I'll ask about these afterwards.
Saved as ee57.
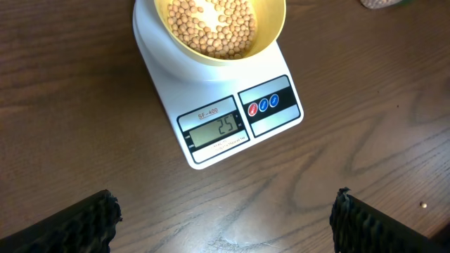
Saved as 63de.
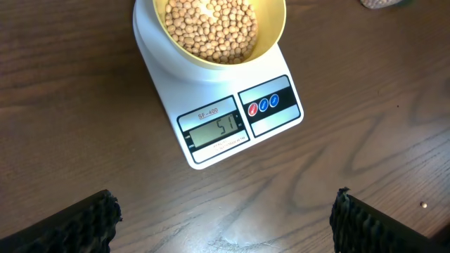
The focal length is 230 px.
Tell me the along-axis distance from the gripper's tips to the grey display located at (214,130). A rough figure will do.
Roughly 151 mm.
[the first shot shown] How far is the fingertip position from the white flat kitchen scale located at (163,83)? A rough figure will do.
Roughly 174 mm.
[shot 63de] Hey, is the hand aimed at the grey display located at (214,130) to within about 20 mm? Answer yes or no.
No.
